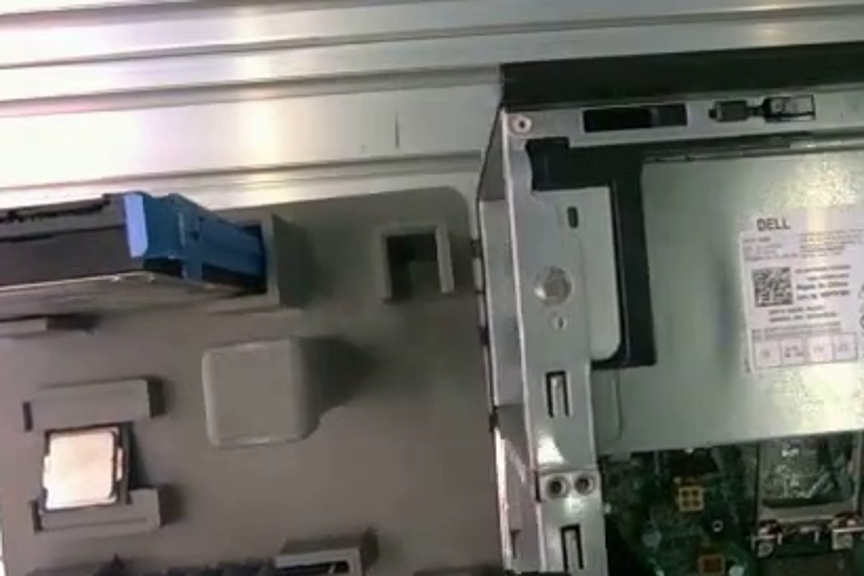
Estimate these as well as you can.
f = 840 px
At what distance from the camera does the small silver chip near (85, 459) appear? Around 356 mm.
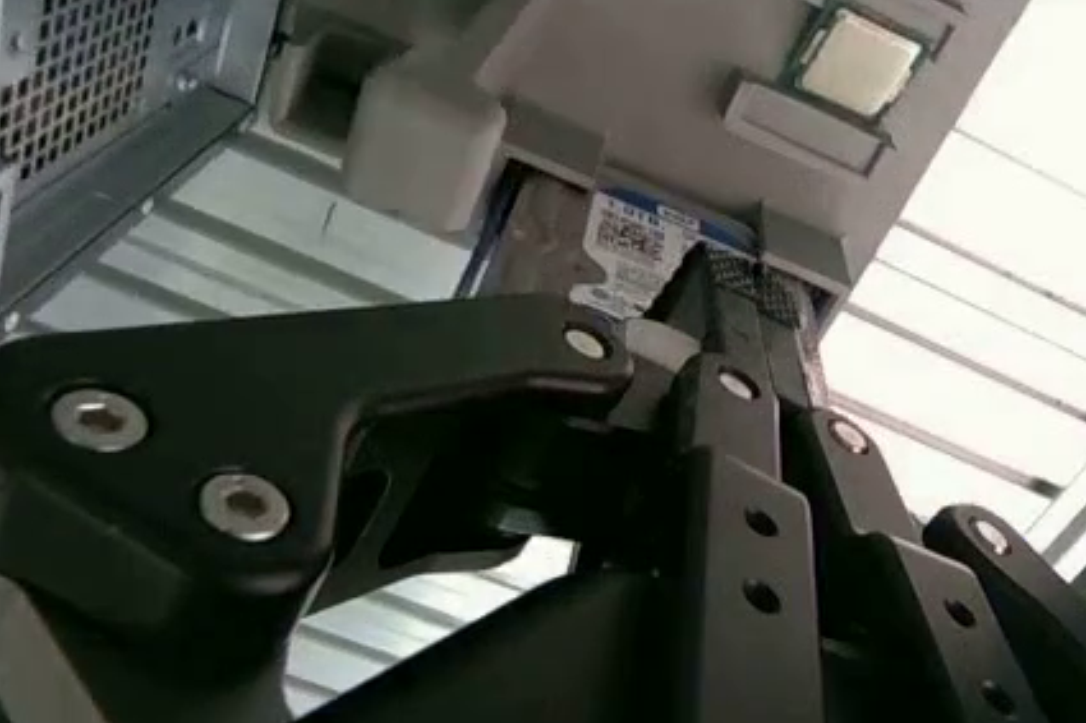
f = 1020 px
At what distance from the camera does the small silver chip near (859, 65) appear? Around 328 mm.
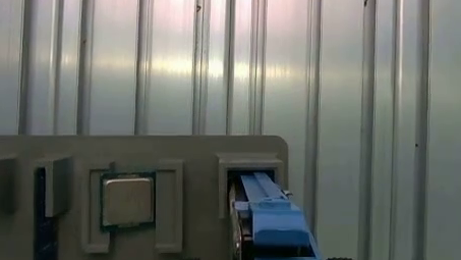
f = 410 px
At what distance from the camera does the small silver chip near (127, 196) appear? Around 262 mm.
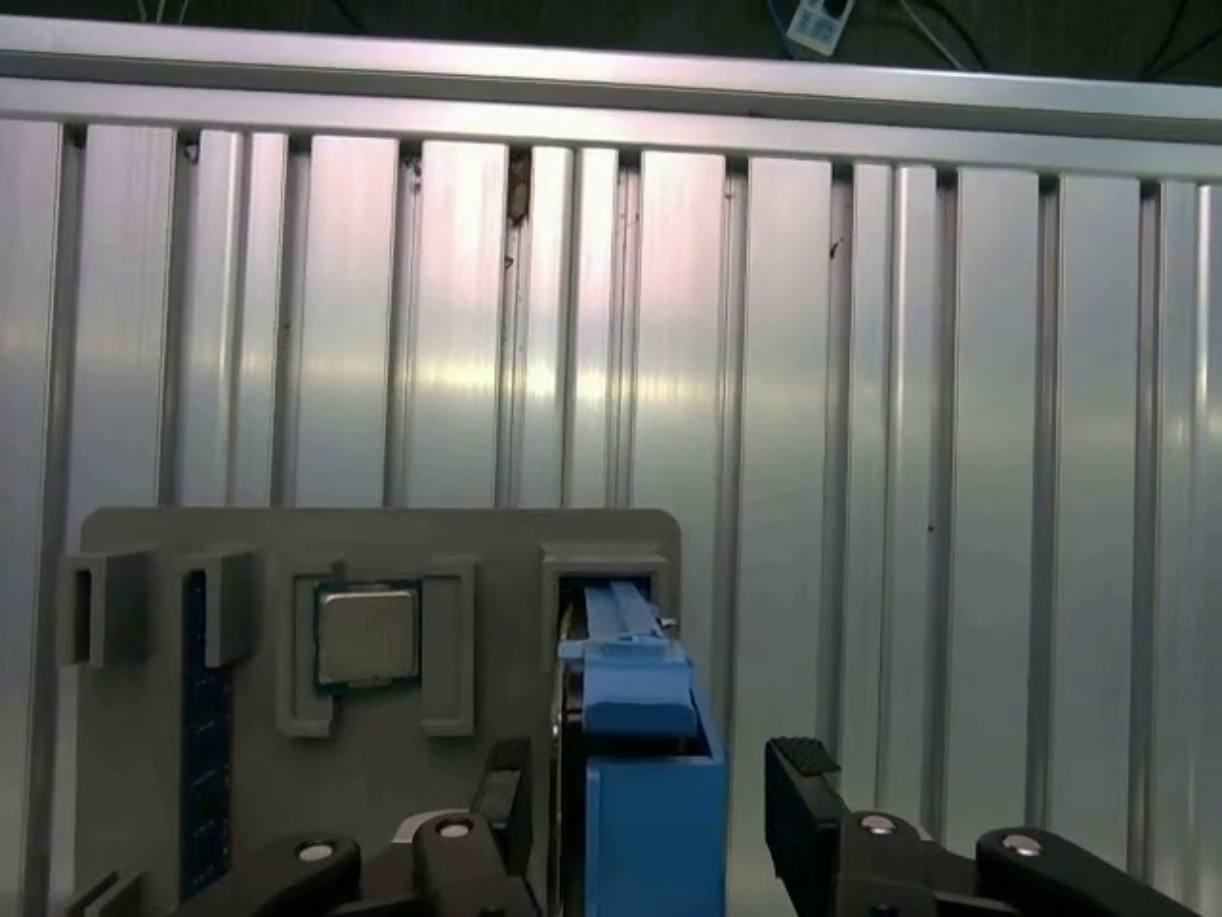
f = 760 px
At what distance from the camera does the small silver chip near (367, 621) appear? Around 252 mm.
